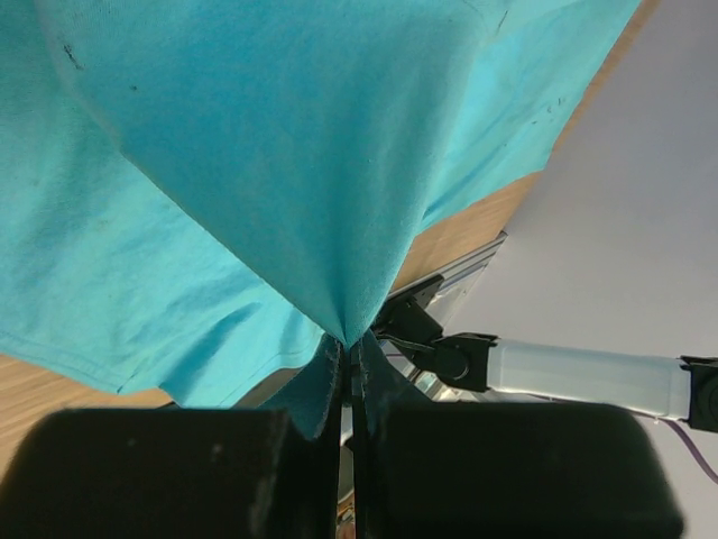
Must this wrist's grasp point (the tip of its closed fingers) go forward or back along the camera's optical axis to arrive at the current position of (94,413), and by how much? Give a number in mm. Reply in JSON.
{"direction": "back", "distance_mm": 116}

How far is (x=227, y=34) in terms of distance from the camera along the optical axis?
0.156 meters

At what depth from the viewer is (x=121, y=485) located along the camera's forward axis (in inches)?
1.18

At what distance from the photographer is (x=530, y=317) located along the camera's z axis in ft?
2.596

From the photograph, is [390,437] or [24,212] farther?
[24,212]

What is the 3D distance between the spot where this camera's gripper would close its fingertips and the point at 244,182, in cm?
6.0

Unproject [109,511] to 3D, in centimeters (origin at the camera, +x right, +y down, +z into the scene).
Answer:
(-1.7, 1.6, 2.9)

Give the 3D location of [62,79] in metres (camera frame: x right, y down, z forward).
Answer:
(-0.097, -0.063, 0.142)

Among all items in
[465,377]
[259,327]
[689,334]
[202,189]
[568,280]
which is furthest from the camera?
[568,280]

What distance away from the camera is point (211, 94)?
0.155 meters

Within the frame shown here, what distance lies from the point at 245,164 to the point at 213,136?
0.015m

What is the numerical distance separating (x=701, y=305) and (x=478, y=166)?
1.358 ft

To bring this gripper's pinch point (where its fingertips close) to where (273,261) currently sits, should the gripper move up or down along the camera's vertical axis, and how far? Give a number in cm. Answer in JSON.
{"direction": "up", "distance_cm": 2.2}

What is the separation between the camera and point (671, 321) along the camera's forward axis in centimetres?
64.0

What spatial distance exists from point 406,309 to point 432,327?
0.132 ft

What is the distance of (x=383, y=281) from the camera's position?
130mm

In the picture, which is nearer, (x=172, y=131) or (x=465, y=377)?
(x=172, y=131)

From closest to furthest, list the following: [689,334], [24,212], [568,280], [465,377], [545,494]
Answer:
[545,494]
[24,212]
[465,377]
[689,334]
[568,280]

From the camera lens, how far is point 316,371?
98 mm

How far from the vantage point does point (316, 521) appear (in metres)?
0.060

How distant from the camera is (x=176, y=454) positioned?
0.102 feet

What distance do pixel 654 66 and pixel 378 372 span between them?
66.9 cm

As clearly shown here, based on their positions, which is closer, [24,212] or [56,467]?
[56,467]

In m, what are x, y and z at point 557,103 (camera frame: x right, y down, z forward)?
(0.228, -0.195, 0.506)

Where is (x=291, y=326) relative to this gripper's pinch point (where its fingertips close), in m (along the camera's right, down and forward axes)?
(-0.060, 0.031, 0.255)

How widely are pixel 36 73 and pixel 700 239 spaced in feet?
2.378

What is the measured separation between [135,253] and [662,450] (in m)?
0.803
